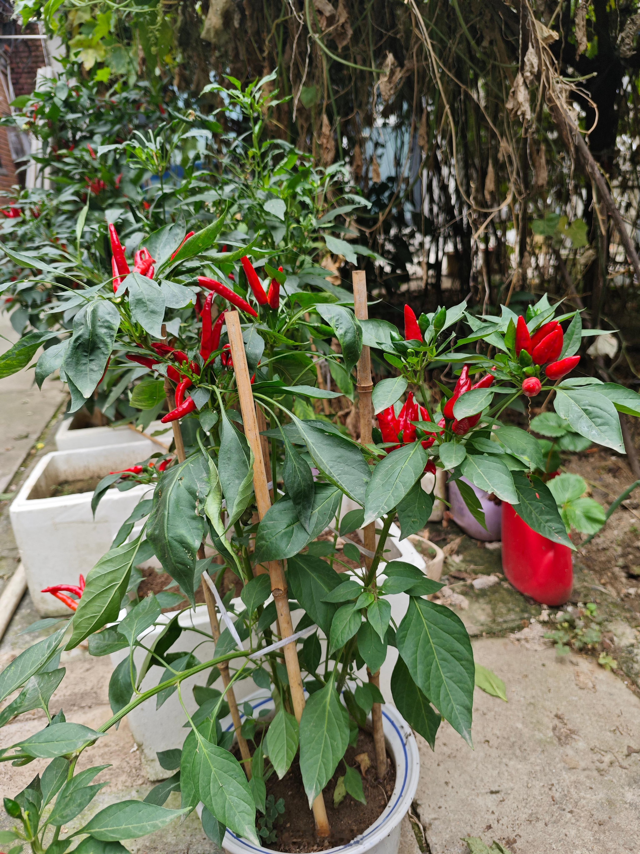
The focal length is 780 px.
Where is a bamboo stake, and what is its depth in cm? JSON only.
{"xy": [273, 564], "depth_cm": 63.5}
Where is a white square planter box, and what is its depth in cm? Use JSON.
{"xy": [69, 518], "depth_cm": 109.4}
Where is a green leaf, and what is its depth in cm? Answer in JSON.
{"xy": [179, 518], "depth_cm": 55.1}
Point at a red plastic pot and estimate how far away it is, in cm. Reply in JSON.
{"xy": [535, 561], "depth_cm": 114.0}
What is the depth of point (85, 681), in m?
1.069
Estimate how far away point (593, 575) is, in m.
1.214
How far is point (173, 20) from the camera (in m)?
1.303
